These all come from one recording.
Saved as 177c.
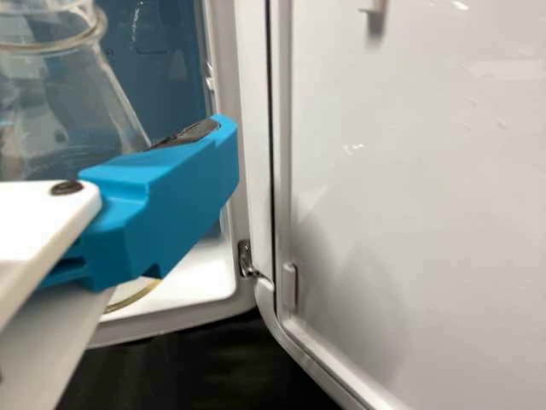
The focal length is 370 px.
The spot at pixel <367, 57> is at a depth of 5.7 inches.
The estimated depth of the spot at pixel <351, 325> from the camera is 8.1 inches.
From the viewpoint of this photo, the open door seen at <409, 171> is 5.7 inches away.
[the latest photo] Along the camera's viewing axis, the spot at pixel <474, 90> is 4.6 inches out.
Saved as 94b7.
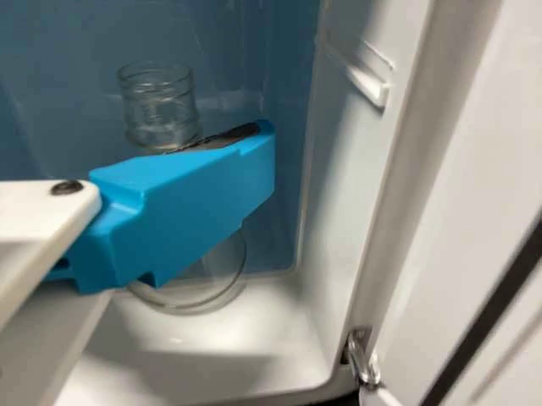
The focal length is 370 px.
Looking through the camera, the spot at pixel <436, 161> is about 4.4 inches away.
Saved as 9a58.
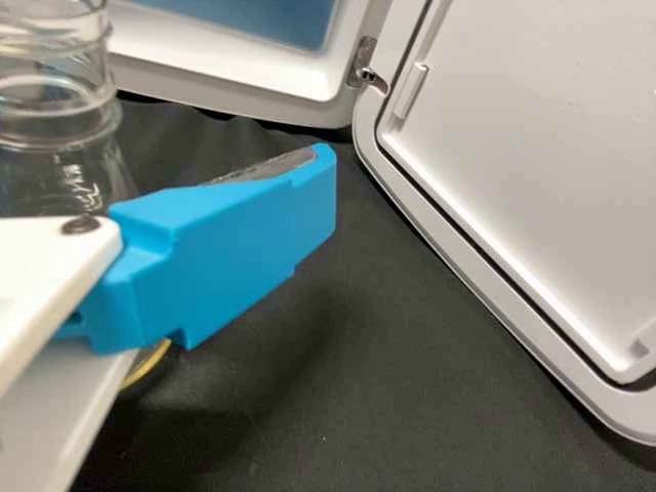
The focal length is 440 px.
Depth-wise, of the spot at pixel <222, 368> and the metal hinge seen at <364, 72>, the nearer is the spot at pixel <222, 368>.
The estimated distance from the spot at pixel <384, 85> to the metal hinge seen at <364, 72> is 0.7 inches.
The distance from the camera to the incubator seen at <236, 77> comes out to 12.3 inches.
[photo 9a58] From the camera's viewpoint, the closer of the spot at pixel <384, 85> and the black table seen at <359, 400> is the black table seen at <359, 400>.
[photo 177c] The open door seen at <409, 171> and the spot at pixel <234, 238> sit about 6.0 inches from each other.
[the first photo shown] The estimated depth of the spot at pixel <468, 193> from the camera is 5.1 inches.
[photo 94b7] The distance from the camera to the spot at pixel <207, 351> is 8.4 inches.
